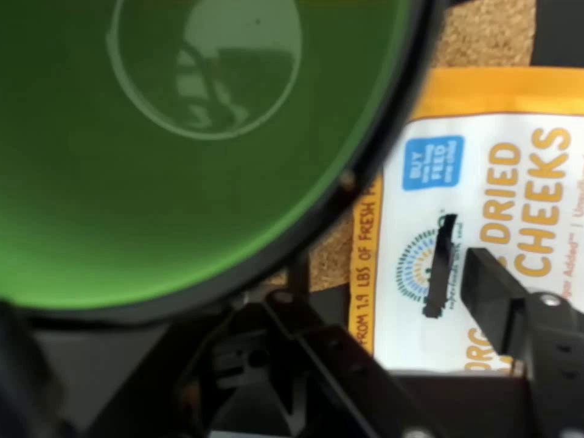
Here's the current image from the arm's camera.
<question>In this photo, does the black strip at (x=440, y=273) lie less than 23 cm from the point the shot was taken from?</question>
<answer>Yes.</answer>
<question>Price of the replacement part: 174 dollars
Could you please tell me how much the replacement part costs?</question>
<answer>The replacement part costs 174 dollars.</answer>
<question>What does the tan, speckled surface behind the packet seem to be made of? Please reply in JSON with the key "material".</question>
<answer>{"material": "cork"}</answer>
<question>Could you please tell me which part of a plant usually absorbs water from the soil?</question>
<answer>The roots.</answer>
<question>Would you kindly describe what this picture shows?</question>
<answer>A close-up view shows a round, shiny green object with a dark rim beside a white and orange snack packet, with black gripper parts along the bottom.</answer>
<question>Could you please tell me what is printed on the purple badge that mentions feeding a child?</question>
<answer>The badge is blue; it says "Buy one bag, feed one child".</answer>
